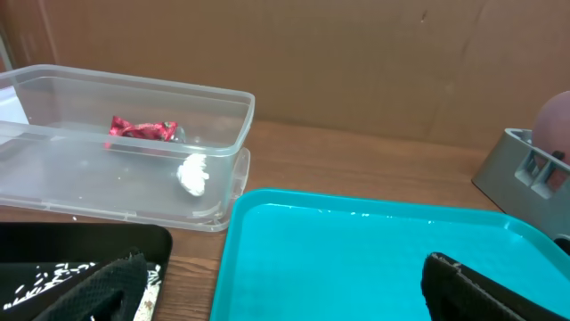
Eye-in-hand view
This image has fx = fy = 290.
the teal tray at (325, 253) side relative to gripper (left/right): right
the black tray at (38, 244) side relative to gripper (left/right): left
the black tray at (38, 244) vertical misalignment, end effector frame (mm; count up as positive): -105
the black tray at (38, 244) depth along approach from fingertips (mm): 123
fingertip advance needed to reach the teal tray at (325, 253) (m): 0.17
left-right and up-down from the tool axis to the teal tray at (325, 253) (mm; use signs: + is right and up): 44, -160
